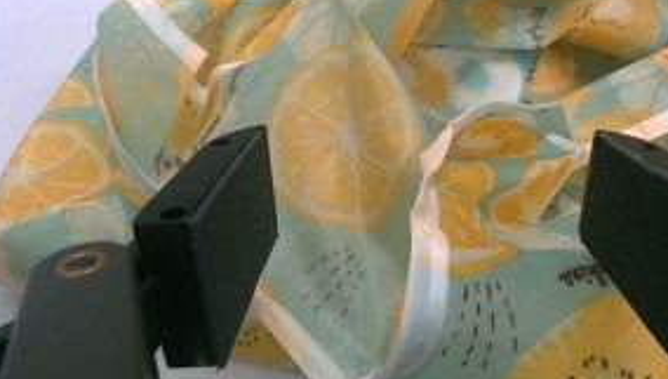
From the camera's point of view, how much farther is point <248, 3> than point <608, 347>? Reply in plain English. It's 6.6 cm deeper.
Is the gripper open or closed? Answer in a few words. Open, jaws apart
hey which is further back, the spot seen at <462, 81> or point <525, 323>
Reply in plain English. The spot seen at <462, 81>, I'd say.
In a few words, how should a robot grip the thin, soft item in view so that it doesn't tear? Pinch a fold gently
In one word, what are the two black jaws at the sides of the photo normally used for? Gripping
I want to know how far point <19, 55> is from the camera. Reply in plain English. It's 21.6 cm away.
